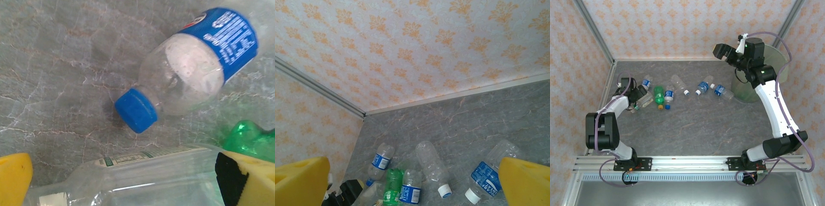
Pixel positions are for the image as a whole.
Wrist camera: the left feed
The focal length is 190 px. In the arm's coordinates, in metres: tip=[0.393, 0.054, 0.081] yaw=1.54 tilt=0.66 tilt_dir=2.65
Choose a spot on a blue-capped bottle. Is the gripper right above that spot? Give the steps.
Blue-capped bottle: pixel (195, 66)
Going straight down, the gripper lands at: (95, 144)
Offset right in the image ≈ 0.057 m
Offset up in the image ≈ 0.054 m
Image right, in the arm's axes = (cos(yaw), sin(yaw)) = (cos(1.54), sin(1.54)) = (0.031, 1.000)
Image up, in the arm's axes = (-sin(yaw), cos(yaw)) = (-1.000, 0.031)
Move = offset right × image right + offset up × image up = 0.057 × (0.031, 1.000) + 0.054 × (-1.000, 0.031) = (-0.052, 0.059) m
Goal = tip + move = (0.393, 0.054) + (-0.052, 0.059) = (0.341, 0.113) m
Distance to move = √((-0.052)² + 0.059²) = 0.079 m
Lined up (within 0.02 m)? 0.079 ≥ 0.02, so no
